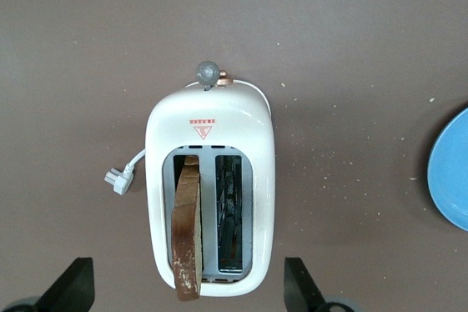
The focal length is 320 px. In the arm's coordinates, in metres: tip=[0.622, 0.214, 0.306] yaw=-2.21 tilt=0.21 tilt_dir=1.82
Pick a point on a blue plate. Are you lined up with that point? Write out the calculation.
Blue plate: pixel (451, 163)
Spot straight below the gripper: (221, 164)
Gap right in the image ≈ 0.296 m
Gap up in the image ≈ -0.043 m
Image right, in the arm's axes = (cos(yaw), sin(yaw)) = (cos(-2.21), sin(-2.21)) = (-0.597, -0.803)
Image up, in the arm's axes = (-sin(yaw), cos(yaw)) = (0.803, -0.597)
Move = gap right × image right + gap up × image up = 0.296 × (-0.597, -0.803) + (-0.043) × (0.803, -0.597) = (-0.211, -0.212) m
New position = tip + move = (0.622, 0.214) + (-0.211, -0.212) = (0.411, 0.002) m
Distance to move = √((-0.211)² + (-0.212)²) = 0.299 m
Lined up (within 0.02 m)? 0.299 ≥ 0.02, so no
